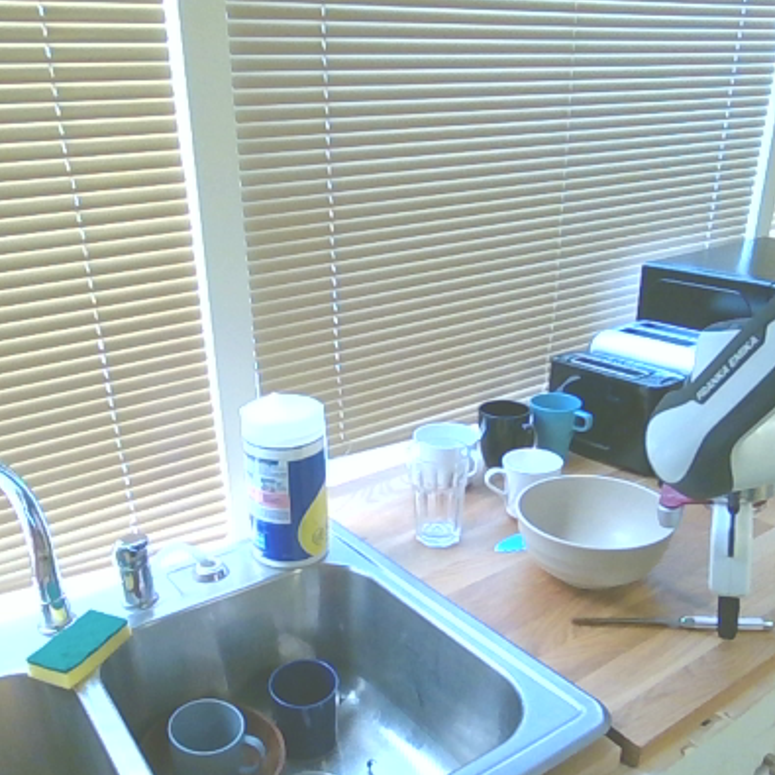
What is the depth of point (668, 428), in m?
0.67
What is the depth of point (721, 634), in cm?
84.2
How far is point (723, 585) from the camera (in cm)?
75.3
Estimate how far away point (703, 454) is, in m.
0.64
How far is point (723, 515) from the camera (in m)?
0.76
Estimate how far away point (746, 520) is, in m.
0.74
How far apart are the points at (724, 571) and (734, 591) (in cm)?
2.2
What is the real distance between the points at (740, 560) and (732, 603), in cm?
9.9
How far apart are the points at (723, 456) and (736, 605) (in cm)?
26.2
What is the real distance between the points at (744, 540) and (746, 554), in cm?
1.3
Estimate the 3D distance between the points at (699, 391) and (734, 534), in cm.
18.6
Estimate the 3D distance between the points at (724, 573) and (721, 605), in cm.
9.1
